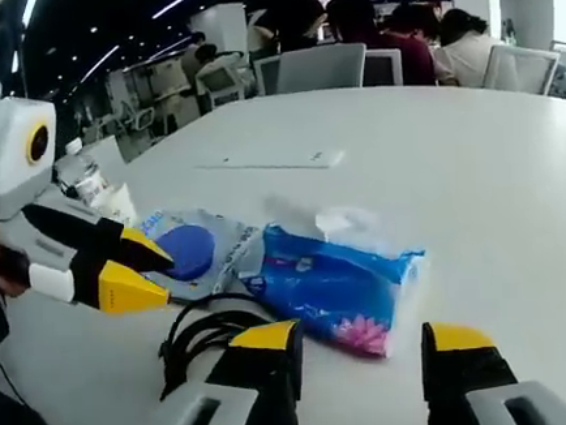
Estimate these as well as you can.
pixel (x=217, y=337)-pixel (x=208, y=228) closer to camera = pixel (x=217, y=337)
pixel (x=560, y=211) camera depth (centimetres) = 20.0
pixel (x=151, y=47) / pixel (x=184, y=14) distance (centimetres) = 93.6
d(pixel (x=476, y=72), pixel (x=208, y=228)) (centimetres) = 122.6
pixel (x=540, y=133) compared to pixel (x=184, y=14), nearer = pixel (x=540, y=133)
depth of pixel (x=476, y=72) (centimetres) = 86.3
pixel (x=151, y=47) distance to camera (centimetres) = 454.1
